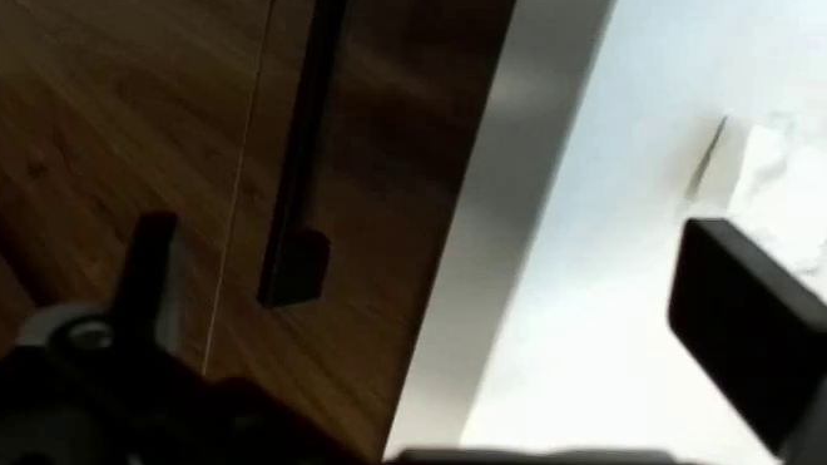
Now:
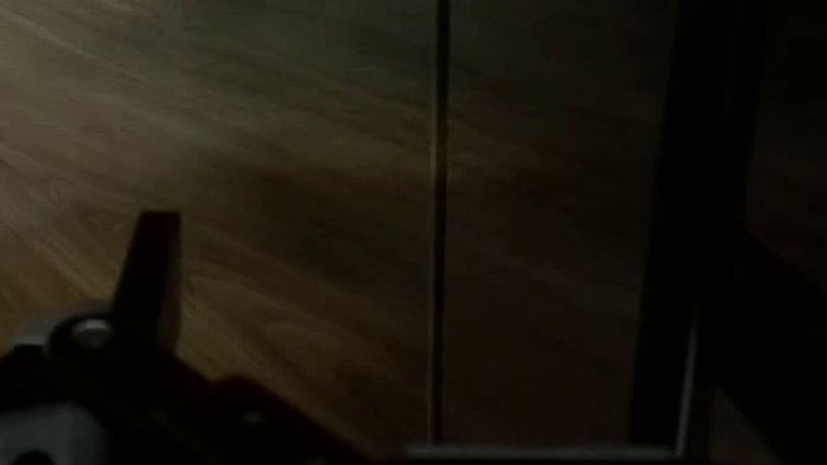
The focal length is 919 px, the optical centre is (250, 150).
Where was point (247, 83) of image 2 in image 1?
out of view
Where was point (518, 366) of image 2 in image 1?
[276, 144]
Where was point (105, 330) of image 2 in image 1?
on the gripper
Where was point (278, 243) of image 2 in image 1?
[187, 80]
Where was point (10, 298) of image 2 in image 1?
[10, 108]
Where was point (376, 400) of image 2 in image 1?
[217, 164]
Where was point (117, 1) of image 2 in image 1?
out of view
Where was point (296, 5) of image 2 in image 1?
out of view
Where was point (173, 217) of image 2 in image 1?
on the gripper
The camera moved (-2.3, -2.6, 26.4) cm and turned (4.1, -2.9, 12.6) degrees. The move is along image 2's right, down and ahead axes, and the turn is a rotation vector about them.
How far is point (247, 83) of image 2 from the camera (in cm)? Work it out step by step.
Match in image 1: out of view, so can't triangulate
Depth by eye ≈ 28.1 cm
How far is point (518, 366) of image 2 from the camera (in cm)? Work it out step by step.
Match in image 1: (276, 144)
Lens distortion: small
Without the rotation = (276, 144) rotated by (-4.1, 2.9, -12.6) degrees = (328, 199)
Shift in x = 328 - 518 = -190 px
Pixels from centre = 328 - 250 = 78 px
Depth = (focal length · move right - pixels from centre · move ahead) / shift = (919 · (-2.3) - 78 · 26.4) / (-190) = (-2113.7 - 2059.2) / (-190) = -4172.9 / (-190) = 22.0 cm
